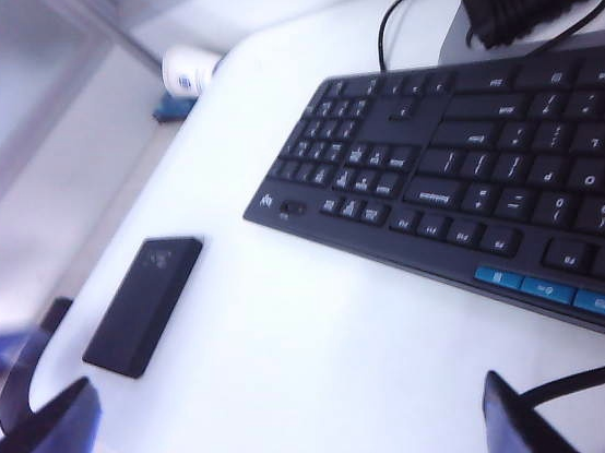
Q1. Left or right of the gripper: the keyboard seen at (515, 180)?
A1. Right.

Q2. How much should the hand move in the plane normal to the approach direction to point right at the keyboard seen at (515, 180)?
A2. 9.2 centimeters to the right, then 4.2 centimeters down.

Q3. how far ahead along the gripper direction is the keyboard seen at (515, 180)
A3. ~15.0 centimeters.

